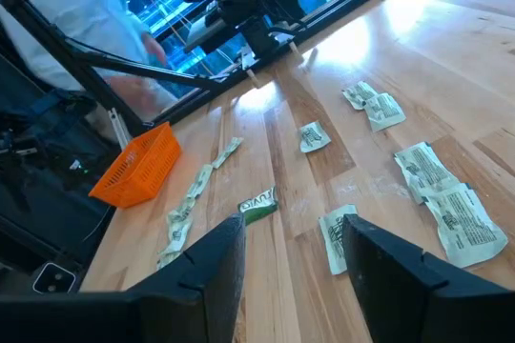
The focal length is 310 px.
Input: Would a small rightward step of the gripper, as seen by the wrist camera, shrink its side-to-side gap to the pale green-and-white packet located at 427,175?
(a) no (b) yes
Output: (b) yes
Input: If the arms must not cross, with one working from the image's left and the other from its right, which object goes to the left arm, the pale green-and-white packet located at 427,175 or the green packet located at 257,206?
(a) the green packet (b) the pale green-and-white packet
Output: (a) the green packet
